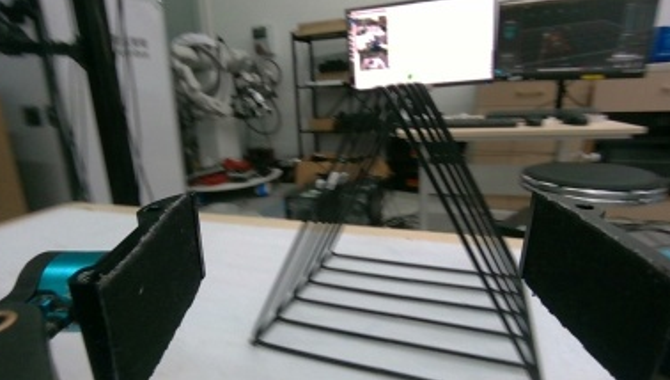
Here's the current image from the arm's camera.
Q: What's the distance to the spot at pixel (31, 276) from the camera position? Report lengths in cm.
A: About 6.6 cm.
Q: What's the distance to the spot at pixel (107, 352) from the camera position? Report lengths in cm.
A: About 5.9 cm.
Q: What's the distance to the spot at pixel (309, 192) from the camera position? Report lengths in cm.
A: About 175.7 cm.
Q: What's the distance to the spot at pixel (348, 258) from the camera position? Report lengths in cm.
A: About 42.2 cm.
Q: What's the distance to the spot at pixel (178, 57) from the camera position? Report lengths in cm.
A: About 263.2 cm.
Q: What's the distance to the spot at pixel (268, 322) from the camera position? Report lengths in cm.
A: About 30.4 cm.
